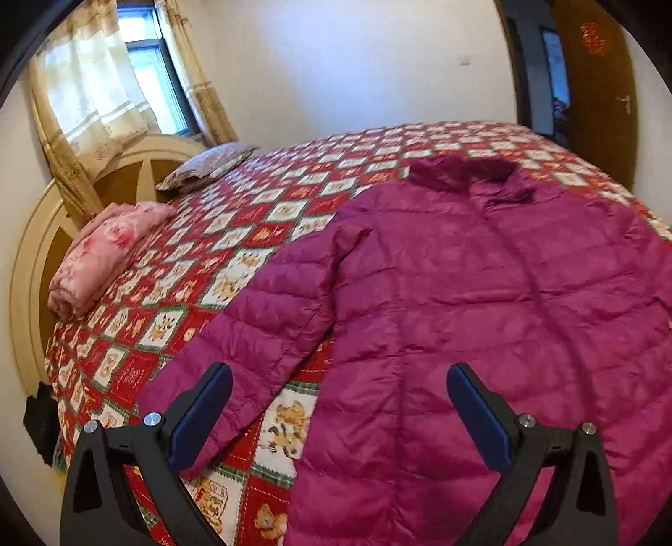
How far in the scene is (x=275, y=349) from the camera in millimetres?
244

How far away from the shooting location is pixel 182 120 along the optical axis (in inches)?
54.86

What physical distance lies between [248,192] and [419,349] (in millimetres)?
748

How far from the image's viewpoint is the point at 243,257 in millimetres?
436

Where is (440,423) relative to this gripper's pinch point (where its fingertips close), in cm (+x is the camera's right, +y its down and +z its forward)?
(7.0, 5.7, 1.8)

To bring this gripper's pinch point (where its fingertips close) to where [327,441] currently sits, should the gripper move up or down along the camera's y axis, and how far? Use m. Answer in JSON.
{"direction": "down", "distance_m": 0.069}

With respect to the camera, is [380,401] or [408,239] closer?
[380,401]

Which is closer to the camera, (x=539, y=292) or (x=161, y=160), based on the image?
(x=539, y=292)

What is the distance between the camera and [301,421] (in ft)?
0.636

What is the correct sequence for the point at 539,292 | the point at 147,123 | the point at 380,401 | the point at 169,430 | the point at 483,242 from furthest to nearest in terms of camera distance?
the point at 147,123
the point at 483,242
the point at 539,292
the point at 380,401
the point at 169,430

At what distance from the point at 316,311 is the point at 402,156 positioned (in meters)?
0.598

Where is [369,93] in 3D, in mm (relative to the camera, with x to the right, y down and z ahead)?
(254, -1613, 1667)

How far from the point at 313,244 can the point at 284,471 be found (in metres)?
0.249

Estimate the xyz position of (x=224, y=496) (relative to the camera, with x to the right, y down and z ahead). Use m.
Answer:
(-0.096, 0.175, 0.149)

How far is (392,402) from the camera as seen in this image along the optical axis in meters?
0.169

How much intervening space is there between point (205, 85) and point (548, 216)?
2.153 metres

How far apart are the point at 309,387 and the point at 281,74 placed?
2393 millimetres

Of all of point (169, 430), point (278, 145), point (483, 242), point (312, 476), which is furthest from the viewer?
point (278, 145)

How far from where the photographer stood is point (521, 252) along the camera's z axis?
0.801 ft

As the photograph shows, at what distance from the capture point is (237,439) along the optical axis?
19.0 centimetres

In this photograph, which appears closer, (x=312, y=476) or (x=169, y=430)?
(x=169, y=430)

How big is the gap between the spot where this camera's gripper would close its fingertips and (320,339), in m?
0.118

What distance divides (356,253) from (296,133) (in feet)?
7.225

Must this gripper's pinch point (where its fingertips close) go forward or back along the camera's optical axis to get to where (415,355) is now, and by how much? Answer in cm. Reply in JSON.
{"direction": "forward", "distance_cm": 5.9}

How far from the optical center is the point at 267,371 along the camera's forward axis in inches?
9.06

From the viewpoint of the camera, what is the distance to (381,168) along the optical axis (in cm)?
59.7

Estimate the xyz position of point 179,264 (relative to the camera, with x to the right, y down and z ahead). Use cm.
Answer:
(-35.4, -5.4, 49.7)
